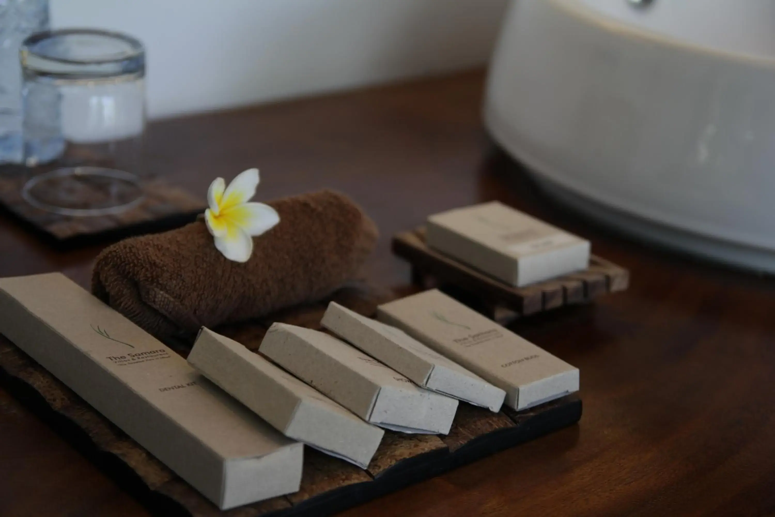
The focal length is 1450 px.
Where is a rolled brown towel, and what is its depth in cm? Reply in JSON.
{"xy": [231, 287], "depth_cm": 66.2}
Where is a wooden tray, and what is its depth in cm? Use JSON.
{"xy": [502, 292], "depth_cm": 70.9}
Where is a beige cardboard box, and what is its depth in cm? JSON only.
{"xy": [483, 348], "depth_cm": 64.5}
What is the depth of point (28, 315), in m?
0.626
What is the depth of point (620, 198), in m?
0.805
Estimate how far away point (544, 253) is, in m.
0.719
